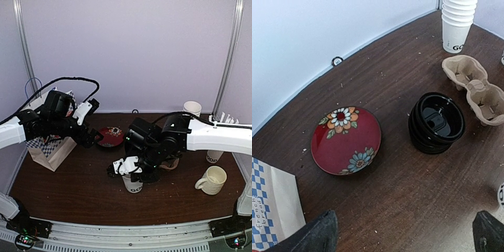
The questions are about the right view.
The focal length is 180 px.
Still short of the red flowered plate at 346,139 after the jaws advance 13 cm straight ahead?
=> Yes.
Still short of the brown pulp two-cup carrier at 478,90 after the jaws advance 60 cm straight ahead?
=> No.
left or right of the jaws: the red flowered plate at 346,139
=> left
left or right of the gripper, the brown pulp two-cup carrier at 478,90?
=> right
